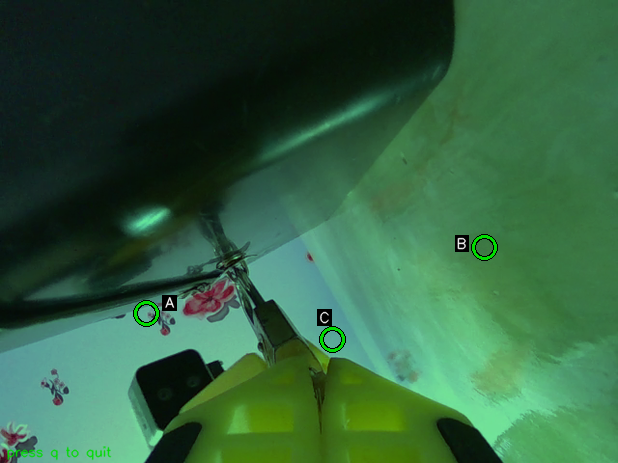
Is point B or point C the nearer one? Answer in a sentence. In this photo, of point B and point C, the one closer to the camera is point B.
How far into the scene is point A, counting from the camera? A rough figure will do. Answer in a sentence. In camera coordinates, point A has a depth of 759 mm.
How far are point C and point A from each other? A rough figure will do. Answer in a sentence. From point C to point A it is 380 mm.
